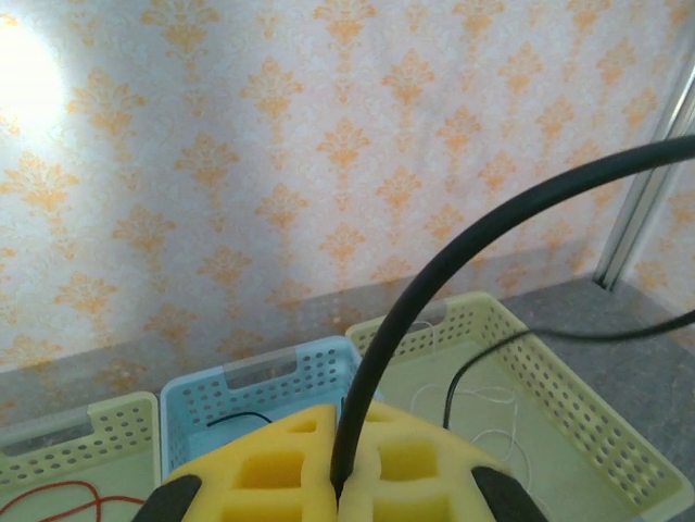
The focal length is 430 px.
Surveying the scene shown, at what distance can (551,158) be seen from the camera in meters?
0.571

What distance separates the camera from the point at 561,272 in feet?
2.368

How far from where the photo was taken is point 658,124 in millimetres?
604

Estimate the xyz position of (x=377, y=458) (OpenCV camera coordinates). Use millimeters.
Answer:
(6, 31, 68)

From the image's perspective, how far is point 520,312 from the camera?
0.662 meters

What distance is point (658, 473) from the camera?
1.252ft

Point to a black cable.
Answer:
(380,343)

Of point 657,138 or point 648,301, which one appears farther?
point 648,301

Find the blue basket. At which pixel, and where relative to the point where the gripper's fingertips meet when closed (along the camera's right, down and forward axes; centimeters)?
[261,370], offset (-9.1, 8.5, 37.9)

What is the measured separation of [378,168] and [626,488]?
1.356 ft

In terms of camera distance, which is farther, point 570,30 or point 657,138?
point 657,138

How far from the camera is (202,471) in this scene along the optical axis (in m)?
0.063

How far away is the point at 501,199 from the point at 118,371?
53.4cm

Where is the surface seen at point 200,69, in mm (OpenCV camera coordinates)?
(-123, -167, 367)

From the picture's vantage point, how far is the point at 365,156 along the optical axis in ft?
1.545

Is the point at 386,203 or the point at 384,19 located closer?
the point at 384,19

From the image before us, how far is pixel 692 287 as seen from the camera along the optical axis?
2.080 feet

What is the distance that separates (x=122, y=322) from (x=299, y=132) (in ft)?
0.938

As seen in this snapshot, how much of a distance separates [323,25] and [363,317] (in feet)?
1.217
